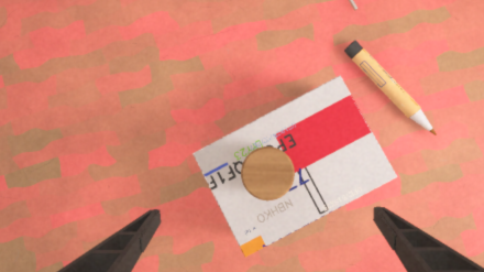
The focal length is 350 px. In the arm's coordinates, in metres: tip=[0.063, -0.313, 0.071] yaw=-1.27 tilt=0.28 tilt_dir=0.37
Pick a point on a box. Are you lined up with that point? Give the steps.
Box: at (317, 154)
Where the gripper would land: (267, 198)
Offset right in the image ≈ 0.039 m
Offset up in the image ≈ 0.028 m
Image right, in the arm's axes = (cos(yaw), sin(yaw)) = (cos(-1.27), sin(-1.27)) = (0.296, -0.955)
Image up, in the arm's axes = (-sin(yaw), cos(yaw)) = (0.955, 0.296)
Move = offset right × image right + offset up × image up = 0.039 × (0.296, -0.955) + 0.028 × (0.955, 0.296) = (0.038, -0.029) m
Goal = tip + move = (0.063, -0.313) + (0.038, -0.029) = (0.101, -0.342) m
Length of the move = √(0.038² + (-0.029)²) = 0.048 m
Lined up (within 0.02 m)? 0.048 ≥ 0.02, so no
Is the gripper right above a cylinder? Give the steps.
Cylinder: at (267, 173)
Where the gripper would land: (267, 198)
Offset right in the image ≈ 0.000 m
Offset up in the image ≈ 0.017 m
Image right, in the arm's axes = (cos(yaw), sin(yaw)) = (cos(-1.27), sin(-1.27)) = (0.296, -0.955)
Image up, in the arm's axes = (-sin(yaw), cos(yaw)) = (0.955, 0.296)
Move = offset right × image right + offset up × image up = 0.000 × (0.296, -0.955) + 0.017 × (0.955, 0.296) = (0.016, 0.005) m
Goal = tip + move = (0.063, -0.313) + (0.016, 0.005) = (0.079, -0.308) m
Length of the move = √(0.016² + 0.005²) = 0.017 m
Lined up (within 0.02 m)? 0.017 < 0.02, so yes
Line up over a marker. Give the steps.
Marker: at (387, 85)
Where the gripper would land: (267, 198)
Offset right in the image ≈ 0.114 m
Offset up in the image ≈ 0.090 m
Image right, in the arm's axes = (cos(yaw), sin(yaw)) = (cos(-1.27), sin(-1.27)) = (0.296, -0.955)
Image up, in the arm's axes = (-sin(yaw), cos(yaw)) = (0.955, 0.296)
Move = offset right × image right + offset up × image up = 0.114 × (0.296, -0.955) + 0.090 × (0.955, 0.296) = (0.120, -0.082) m
Goal = tip + move = (0.063, -0.313) + (0.120, -0.082) = (0.183, -0.395) m
Length of the move = √(0.120² + (-0.082)²) = 0.145 m
Already lined up (within 0.02 m)? 0.145 ≥ 0.02, so no
